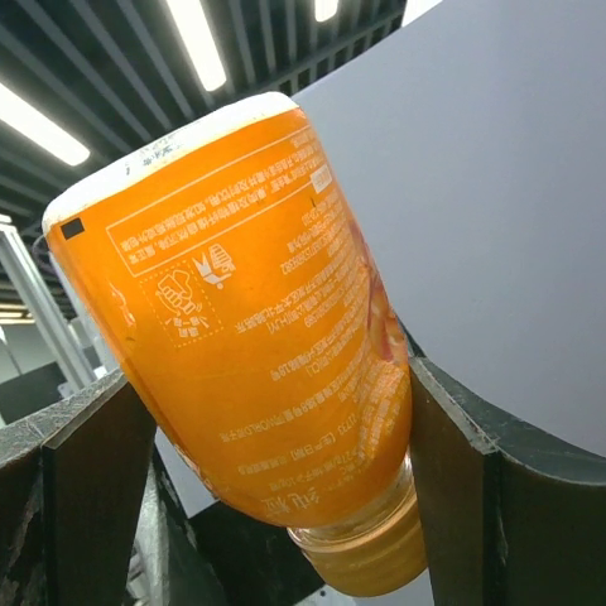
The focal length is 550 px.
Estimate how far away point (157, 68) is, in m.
2.646
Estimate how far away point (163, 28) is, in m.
2.409
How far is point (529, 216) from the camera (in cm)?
79.9
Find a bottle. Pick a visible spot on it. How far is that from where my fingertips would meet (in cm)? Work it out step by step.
Where the fingertips would meet: pixel (285, 369), depth ≈ 14.9 cm
Bottle: pixel (205, 240), depth ≈ 10.1 cm
Forward = object depth − fingertip depth = 10.1 − 14.9 = -4.8 cm
Right of the fingertips ≈ -1.3 cm
Down from the fingertips ≈ -3.0 cm
Distance = √(forward² + right² + down²) = √((-4.8)² + (-1.3)² + (-3.0)²) = 5.8 cm
